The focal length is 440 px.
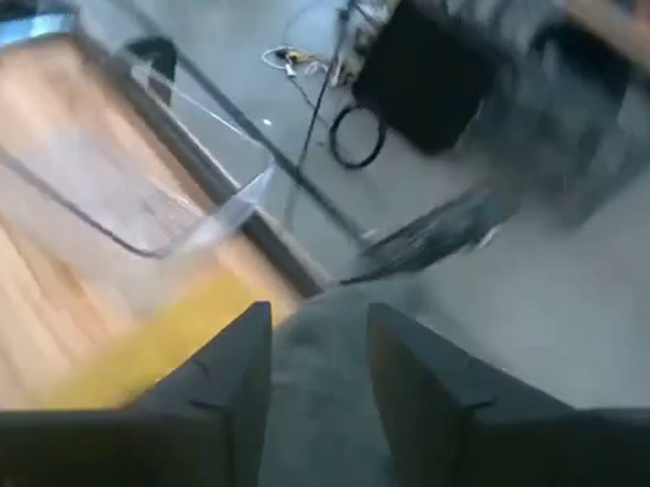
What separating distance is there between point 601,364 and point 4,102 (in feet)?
7.294

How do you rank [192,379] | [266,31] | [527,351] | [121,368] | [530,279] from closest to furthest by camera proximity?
[192,379], [121,368], [527,351], [530,279], [266,31]

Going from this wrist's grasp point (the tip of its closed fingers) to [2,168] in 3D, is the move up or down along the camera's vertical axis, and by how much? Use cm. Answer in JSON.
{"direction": "up", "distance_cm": 8.6}

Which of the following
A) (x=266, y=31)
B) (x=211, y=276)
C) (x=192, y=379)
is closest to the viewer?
(x=192, y=379)

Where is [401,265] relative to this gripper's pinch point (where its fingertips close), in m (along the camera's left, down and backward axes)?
(-0.226, 0.048, -1.239)

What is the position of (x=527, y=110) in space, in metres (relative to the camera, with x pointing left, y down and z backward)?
(-1.164, -0.772, -2.663)

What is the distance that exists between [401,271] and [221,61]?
155.3 centimetres

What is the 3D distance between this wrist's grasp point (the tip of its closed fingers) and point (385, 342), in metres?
0.021

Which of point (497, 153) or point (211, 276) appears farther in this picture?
point (497, 153)

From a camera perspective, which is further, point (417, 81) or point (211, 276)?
point (417, 81)

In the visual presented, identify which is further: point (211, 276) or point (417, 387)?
point (211, 276)

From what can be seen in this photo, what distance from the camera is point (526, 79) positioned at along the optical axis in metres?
2.457

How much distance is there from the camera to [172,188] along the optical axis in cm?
43.0

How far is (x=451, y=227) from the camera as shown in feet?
4.411

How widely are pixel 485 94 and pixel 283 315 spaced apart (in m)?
2.066

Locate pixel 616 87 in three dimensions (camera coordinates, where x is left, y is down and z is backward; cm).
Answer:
(-148.8, -80.2, -239.6)

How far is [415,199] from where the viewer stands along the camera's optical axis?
6.962 ft

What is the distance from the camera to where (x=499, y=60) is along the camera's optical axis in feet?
6.665

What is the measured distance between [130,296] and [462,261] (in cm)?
181.4

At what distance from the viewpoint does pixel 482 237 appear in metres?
1.284

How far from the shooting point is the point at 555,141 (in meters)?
2.656

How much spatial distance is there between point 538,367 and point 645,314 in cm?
92.8

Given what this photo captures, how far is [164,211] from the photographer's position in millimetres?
408

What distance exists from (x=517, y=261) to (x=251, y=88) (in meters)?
1.537

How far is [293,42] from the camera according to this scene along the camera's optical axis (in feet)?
8.707

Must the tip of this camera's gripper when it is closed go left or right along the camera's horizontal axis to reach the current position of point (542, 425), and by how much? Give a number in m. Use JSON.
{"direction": "right", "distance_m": 0.024}

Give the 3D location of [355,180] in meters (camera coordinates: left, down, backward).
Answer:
(-0.134, -0.287, -2.035)
